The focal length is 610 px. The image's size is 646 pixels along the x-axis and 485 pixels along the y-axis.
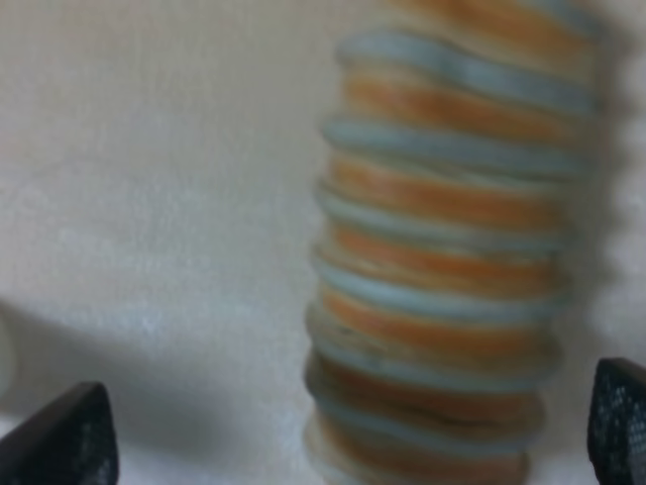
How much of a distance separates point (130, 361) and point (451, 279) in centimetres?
12.1

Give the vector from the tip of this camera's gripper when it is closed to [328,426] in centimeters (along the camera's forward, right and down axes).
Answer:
(3.2, -0.3, 1.4)

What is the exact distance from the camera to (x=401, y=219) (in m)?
0.128

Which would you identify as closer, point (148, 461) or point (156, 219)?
point (156, 219)

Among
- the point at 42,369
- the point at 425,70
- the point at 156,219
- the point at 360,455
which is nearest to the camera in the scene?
the point at 425,70

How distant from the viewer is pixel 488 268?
0.420ft

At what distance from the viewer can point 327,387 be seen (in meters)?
0.148

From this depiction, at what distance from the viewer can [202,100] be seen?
0.583 ft

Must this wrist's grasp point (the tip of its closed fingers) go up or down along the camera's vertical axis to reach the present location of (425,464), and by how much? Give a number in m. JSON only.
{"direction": "down", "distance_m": 0.020}

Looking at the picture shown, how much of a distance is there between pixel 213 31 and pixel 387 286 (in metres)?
0.091

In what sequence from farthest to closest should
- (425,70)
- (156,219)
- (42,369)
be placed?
(42,369)
(156,219)
(425,70)

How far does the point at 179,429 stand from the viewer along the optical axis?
0.205 meters

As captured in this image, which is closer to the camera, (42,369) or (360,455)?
(360,455)

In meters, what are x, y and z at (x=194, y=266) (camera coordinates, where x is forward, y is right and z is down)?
(0.190, -0.039, 0.006)

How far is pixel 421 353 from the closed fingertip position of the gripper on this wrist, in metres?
0.024

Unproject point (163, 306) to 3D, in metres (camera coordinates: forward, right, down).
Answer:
(0.196, -0.051, 0.019)

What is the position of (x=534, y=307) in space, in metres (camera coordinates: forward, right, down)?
(0.135, 0.047, 0.014)

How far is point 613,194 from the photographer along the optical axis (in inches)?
6.33

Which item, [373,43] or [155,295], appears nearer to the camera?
[373,43]

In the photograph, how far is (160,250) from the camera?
191 millimetres

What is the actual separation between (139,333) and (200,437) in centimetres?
4.0

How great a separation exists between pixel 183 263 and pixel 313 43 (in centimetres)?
7.7

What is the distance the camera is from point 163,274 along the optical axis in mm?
193

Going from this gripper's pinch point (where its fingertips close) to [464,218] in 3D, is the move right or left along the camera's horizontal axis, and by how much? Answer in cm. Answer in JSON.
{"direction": "right", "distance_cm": 2.5}

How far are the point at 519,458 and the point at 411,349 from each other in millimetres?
46

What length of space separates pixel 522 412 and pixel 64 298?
0.479ft

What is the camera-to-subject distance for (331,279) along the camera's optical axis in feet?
0.463
